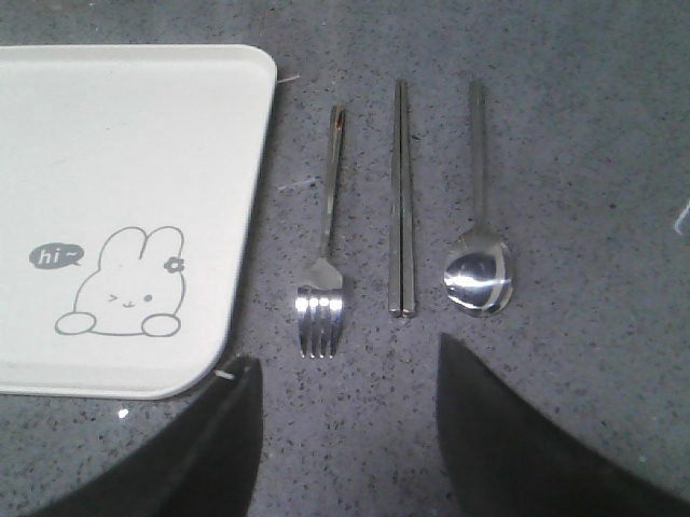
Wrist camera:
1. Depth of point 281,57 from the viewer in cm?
40.7 cm
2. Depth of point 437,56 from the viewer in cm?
39.7 cm
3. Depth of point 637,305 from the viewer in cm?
27.5 cm
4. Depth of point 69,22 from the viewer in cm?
44.8 cm
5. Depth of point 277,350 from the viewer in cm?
27.4 cm
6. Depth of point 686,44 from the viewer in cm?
38.9 cm
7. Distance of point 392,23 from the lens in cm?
42.4 cm
